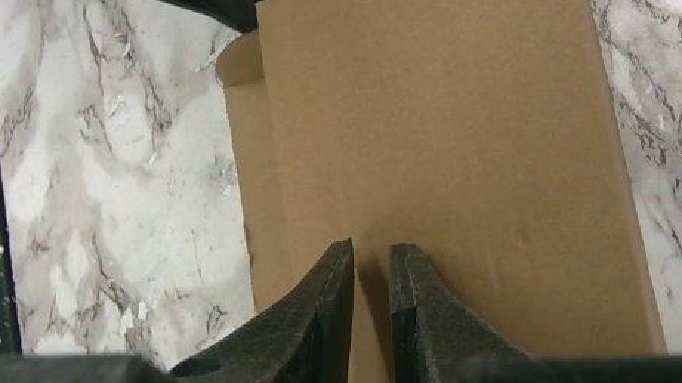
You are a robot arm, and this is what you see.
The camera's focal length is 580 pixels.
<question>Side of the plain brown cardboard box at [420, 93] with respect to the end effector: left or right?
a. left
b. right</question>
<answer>b</answer>
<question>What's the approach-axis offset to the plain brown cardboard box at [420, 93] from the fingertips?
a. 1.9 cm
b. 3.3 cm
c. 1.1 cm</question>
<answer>b</answer>
